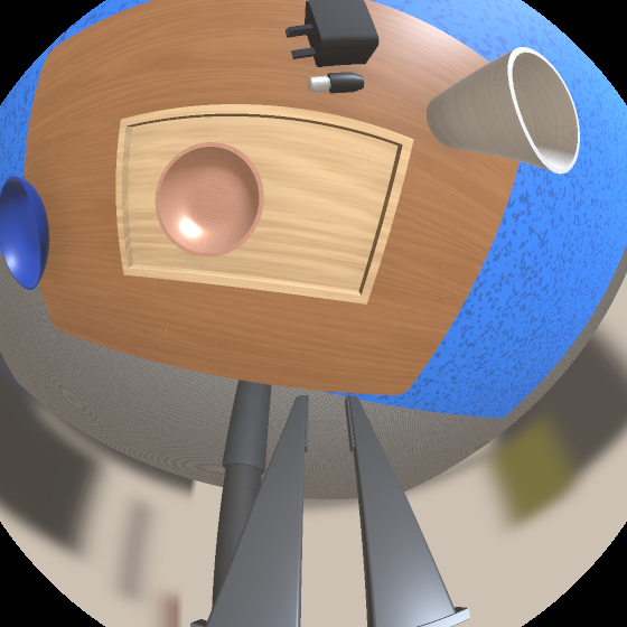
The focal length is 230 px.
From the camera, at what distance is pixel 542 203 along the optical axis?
15.0 centimetres

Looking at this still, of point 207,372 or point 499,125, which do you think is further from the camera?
point 207,372

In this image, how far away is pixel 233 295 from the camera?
0.645 feet

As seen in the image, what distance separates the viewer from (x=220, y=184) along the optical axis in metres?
0.139

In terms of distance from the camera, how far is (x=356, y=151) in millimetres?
135

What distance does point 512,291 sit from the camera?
0.213m

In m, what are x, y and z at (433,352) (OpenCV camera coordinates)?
(0.143, 0.046, 0.251)

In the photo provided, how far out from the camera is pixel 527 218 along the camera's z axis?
0.162 m

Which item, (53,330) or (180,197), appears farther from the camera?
(53,330)

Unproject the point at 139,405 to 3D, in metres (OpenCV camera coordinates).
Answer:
(-1.662, 0.882, 1.680)

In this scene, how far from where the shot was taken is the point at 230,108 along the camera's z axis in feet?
0.345

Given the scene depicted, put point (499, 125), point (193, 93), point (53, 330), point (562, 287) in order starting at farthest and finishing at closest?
point (53, 330) > point (562, 287) > point (193, 93) > point (499, 125)

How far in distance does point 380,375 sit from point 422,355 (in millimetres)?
56

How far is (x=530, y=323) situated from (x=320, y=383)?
32.4 centimetres

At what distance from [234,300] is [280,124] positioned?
14.8 centimetres

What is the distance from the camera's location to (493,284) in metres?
0.206

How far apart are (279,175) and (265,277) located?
0.081 meters
